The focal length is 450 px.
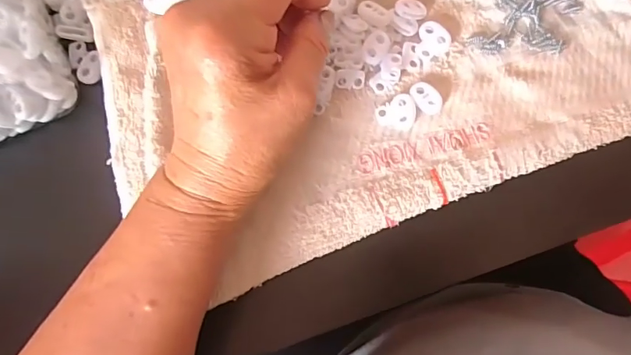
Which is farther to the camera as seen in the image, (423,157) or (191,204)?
(423,157)

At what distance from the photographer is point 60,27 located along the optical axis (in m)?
0.31

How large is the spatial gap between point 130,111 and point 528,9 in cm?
26.1

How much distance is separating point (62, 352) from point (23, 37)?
180 mm

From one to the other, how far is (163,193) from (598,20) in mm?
278

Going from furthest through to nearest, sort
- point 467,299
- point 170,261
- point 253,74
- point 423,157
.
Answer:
point 467,299 > point 423,157 > point 170,261 > point 253,74

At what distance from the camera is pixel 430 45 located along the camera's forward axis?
0.27 meters

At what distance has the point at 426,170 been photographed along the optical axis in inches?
10.16

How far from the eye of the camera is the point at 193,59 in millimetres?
187

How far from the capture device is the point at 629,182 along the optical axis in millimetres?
294

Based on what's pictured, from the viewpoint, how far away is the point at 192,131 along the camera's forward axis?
0.21 metres

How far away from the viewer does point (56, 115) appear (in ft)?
1.00

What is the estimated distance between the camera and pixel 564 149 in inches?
9.82

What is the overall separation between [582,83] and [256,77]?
0.661ft

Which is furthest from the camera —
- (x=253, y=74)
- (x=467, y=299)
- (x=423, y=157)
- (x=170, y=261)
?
(x=467, y=299)

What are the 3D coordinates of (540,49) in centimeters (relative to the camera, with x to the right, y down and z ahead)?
(14.3, -8.2, 26.4)

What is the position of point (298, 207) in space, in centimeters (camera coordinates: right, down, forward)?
(-0.9, 1.7, 26.7)

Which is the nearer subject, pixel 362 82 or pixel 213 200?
pixel 213 200

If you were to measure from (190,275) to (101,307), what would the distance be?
1.58 inches

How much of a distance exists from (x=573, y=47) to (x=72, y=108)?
1.067 ft

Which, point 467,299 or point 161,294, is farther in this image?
point 467,299

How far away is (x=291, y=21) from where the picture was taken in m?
0.24

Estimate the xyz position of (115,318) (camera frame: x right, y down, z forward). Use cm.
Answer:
(-8.9, 6.3, 22.3)
